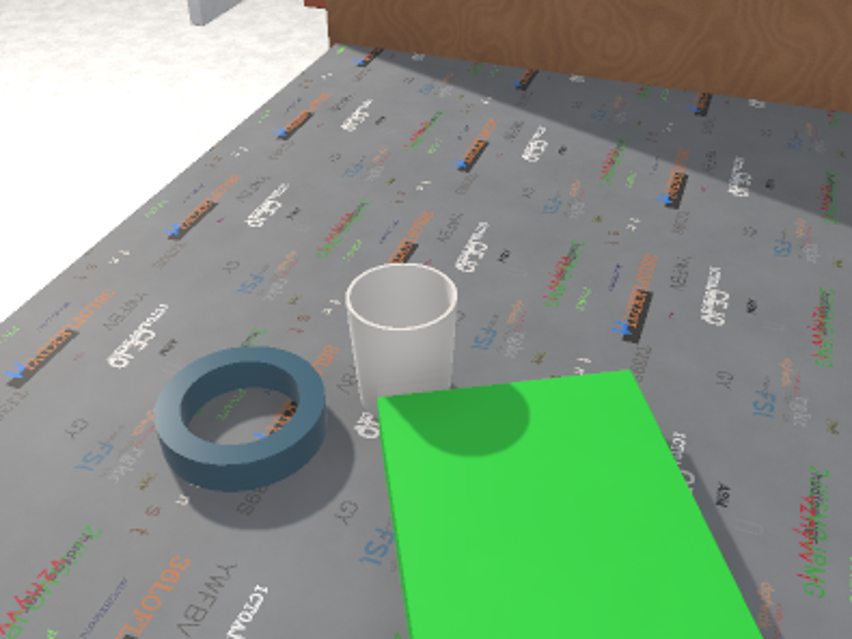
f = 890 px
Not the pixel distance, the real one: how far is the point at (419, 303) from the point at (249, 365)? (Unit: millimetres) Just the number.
123
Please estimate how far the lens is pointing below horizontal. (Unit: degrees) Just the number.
39
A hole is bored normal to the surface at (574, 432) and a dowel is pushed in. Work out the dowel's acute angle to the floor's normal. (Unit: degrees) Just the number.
0
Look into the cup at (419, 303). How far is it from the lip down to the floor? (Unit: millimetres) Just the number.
76
